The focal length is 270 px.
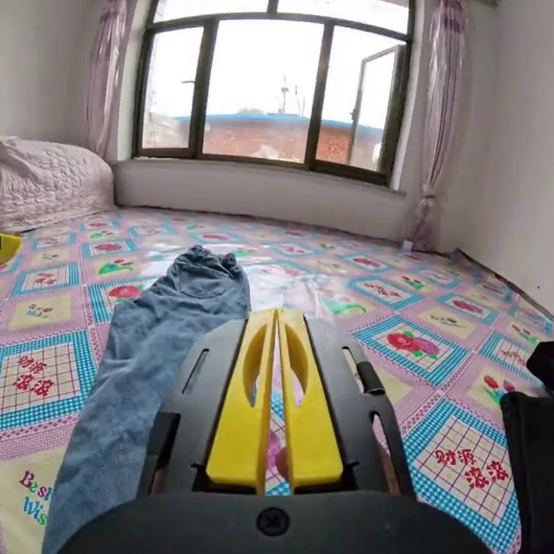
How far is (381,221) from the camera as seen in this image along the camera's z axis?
2139mm

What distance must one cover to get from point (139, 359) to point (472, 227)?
8.387ft

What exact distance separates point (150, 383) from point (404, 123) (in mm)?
2465

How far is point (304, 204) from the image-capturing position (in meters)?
2.116

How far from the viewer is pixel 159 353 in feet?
1.644

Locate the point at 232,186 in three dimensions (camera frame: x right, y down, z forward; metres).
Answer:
(-0.344, -0.709, 2.061)

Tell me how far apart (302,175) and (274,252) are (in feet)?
3.232

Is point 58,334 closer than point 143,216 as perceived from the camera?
Yes

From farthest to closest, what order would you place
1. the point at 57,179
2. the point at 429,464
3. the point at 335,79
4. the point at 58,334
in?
1. the point at 335,79
2. the point at 57,179
3. the point at 58,334
4. the point at 429,464

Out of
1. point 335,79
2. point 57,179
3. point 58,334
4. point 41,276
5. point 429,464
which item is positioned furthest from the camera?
point 335,79

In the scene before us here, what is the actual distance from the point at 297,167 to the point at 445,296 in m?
1.561

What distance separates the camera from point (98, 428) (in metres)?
0.305

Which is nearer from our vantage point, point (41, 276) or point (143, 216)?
point (41, 276)

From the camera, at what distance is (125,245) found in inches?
45.29

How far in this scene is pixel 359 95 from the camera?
1.977 meters

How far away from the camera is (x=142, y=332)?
544mm

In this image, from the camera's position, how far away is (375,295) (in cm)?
101.9

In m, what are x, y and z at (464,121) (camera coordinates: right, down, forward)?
(1.439, -1.284, 1.666)

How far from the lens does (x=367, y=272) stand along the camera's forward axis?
1.287 metres

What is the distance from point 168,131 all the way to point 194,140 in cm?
27.0

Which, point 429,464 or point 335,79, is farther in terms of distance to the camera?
point 335,79

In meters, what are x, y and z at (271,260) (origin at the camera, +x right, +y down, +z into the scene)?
(-0.024, -0.076, 1.214)

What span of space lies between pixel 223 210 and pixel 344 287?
1.401 m
